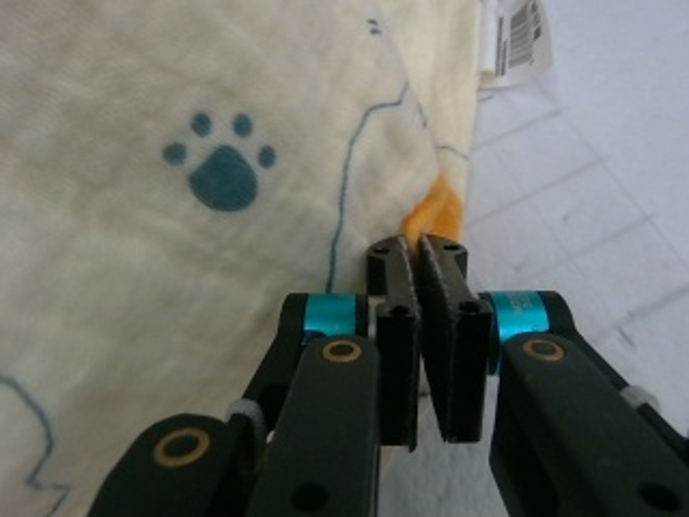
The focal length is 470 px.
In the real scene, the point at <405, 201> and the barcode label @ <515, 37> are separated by 2.9 inches, point to point.
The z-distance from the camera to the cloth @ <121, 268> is 4.1 inches.
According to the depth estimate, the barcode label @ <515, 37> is 5.6 inches from the camera.
